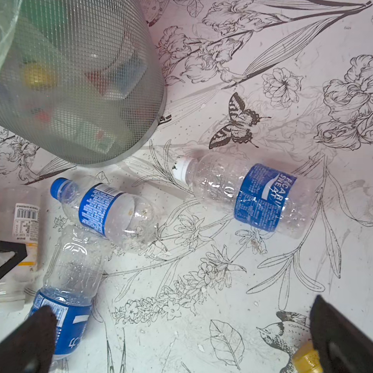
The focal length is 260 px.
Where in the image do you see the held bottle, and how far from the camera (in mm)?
(15,226), 372 mm

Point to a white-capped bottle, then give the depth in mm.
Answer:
[252,196], 275 mm

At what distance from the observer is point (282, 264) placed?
1.002ft

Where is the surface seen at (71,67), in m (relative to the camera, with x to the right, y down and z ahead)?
(-0.105, -0.102, 0.233)

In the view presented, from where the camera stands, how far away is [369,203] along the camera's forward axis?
30.4 cm

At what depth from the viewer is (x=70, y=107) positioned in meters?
0.27

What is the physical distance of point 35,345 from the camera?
0.09 metres

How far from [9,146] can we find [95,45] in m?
0.32

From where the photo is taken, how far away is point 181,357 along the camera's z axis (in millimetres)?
301

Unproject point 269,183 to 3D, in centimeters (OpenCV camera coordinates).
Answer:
(8.4, -0.3, 27.1)

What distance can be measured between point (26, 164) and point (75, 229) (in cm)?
19.5

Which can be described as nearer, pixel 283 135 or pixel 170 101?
pixel 283 135

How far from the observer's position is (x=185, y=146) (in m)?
0.38

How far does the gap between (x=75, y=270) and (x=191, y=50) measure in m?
0.35

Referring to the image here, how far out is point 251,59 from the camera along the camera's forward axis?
39.4cm

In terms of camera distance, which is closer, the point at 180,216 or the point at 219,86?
the point at 180,216

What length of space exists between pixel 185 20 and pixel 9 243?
0.42m

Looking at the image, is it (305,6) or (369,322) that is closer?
(369,322)

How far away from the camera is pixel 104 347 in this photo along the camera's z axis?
0.32m
